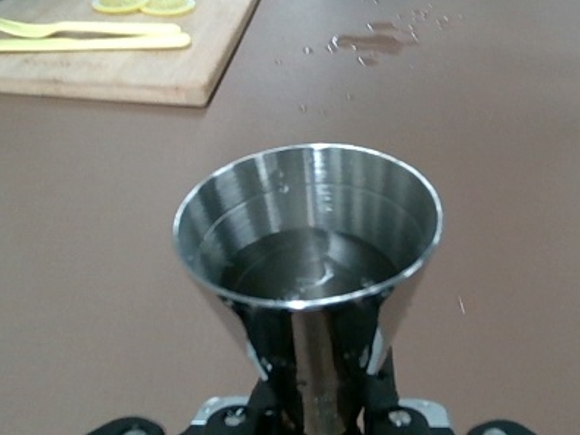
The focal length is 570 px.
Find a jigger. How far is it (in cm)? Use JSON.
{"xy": [311, 239], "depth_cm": 13.0}
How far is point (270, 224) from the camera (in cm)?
12.8
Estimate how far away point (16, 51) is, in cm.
47.0
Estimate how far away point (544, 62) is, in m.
0.625
